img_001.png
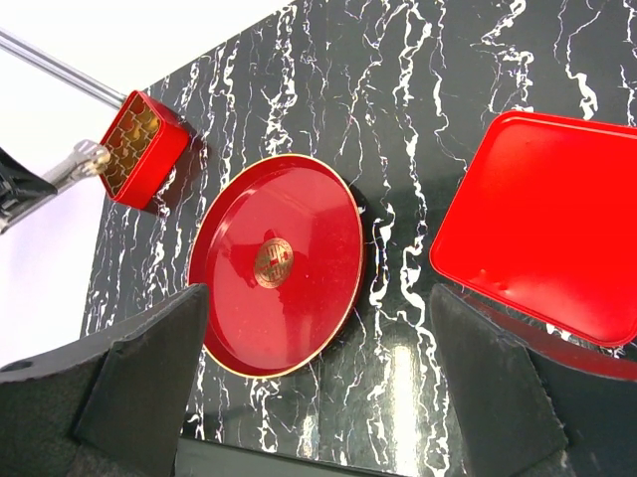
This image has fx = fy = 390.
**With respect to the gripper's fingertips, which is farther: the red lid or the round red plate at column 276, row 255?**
the round red plate

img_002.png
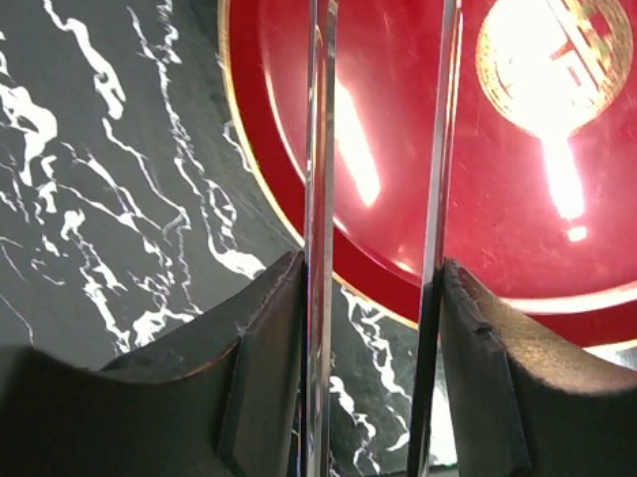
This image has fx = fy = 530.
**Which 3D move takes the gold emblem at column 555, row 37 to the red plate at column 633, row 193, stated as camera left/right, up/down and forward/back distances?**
4.7 cm to the right, 7.2 cm down, 2.2 cm forward

